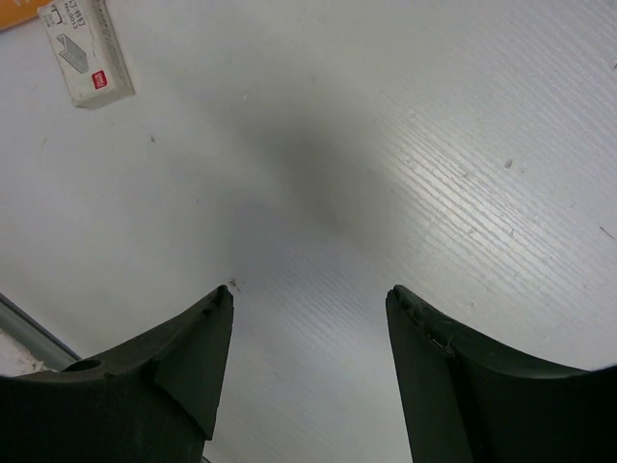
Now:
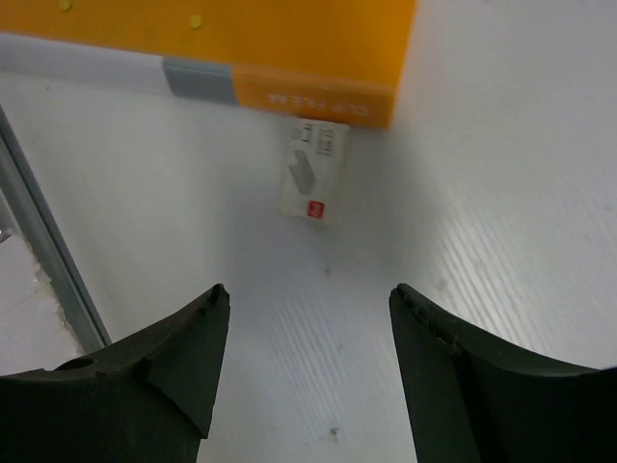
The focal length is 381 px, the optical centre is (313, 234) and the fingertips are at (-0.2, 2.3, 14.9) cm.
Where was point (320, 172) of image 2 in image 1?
[85, 44]
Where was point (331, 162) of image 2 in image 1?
[88, 29]
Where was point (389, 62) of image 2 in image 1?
out of view
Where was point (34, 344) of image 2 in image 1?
out of view
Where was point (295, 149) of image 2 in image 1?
[57, 36]
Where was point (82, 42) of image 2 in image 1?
out of view
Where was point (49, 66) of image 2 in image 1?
out of view
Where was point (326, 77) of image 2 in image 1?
out of view
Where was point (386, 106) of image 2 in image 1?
out of view
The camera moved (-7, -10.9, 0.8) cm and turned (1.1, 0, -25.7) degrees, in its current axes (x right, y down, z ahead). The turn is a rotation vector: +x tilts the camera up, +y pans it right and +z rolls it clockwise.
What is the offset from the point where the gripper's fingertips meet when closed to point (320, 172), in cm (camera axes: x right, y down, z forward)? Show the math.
Match in image 1: (85, 44)
Lens distortion: small
With the camera's turn undone = (85, 44) rotated by (-1.1, 0, 25.7) degrees = (190, -26)
Parallax in y = -26 − 172 = -198 px
Pixels from centre = -26 − 234 = -260 px
Depth = (focal length × move down − pixels from centre × move ahead) ÷ parallax = (381 × (-10.9) − (-260) × 0.8) ÷ (-198) = (-4152.9 − (-208)) ÷ (-198) = -3944.9 ÷ (-198) = 19.9 cm
Right of the camera = (x − centre x) × depth ÷ focal length = (320 − 313) × 19.9 ÷ 381 = 0.4 cm
Down from the camera = (y − centre y) × depth ÷ focal length = (172 − 234) × 19.9 ÷ 381 = -3.2 cm
Offset = (right, down, depth) − fingertips = (0.4, -3.2, 19.9) − (-0.2, 2.3, 14.9) = (0.6, -5.5, 5.0) cm
Between the fingers? no
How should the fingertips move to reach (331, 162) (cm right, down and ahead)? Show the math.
Match in image 1: (88, 29)
Lens distortion: small
With the camera's turn undone = (88, 29) rotated by (-1.1, 0, 25.7) degrees = (199, -38)
Parallax in y = -38 − 162 = -200 px
Pixels from centre = -38 − 234 = -272 px
Depth = (focal length × move down − pixels from centre × move ahead) ÷ parallax = (381 × (-10.9) − (-272) × 0.8) ÷ (-200) = (-4152.9 − (-217.6)) ÷ (-200) = -3935.3 ÷ (-200) = 19.7 cm
Right of the camera = (x − centre x) × depth ÷ focal length = (331 − 313) × 19.7 ÷ 381 = 0.9 cm
Down from the camera = (y − centre y) × depth ÷ focal length = (162 − 234) × 19.7 ÷ 381 = -3.7 cm
Offset = (right, down, depth) − fingertips = (0.9, -3.7, 19.7) − (-0.2, 2.3, 14.9) = (1.1, -6.0, 4.8) cm
Between the fingers? no
